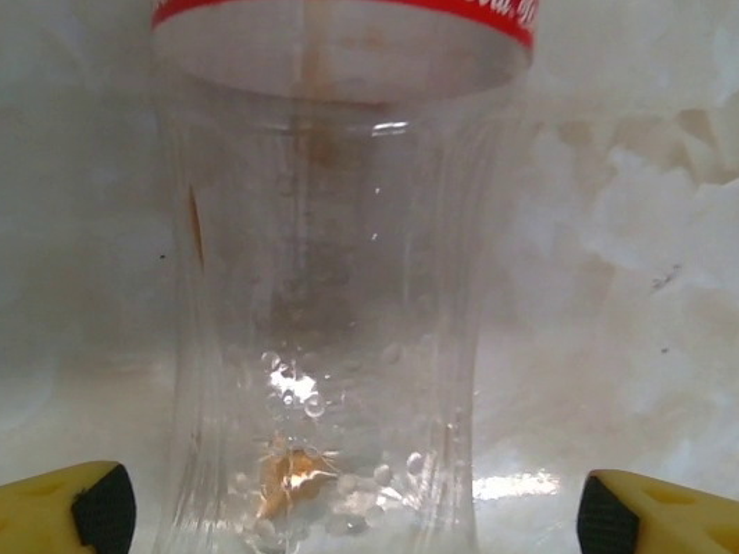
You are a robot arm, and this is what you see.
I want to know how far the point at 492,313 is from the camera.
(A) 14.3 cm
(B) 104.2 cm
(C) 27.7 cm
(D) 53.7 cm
A
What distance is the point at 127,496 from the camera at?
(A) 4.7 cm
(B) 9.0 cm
B
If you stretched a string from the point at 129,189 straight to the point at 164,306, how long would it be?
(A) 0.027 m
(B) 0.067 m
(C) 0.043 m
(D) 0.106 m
A
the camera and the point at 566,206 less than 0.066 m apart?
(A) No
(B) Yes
A
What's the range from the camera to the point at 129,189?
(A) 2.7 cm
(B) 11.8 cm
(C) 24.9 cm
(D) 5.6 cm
B
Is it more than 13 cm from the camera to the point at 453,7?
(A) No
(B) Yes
A
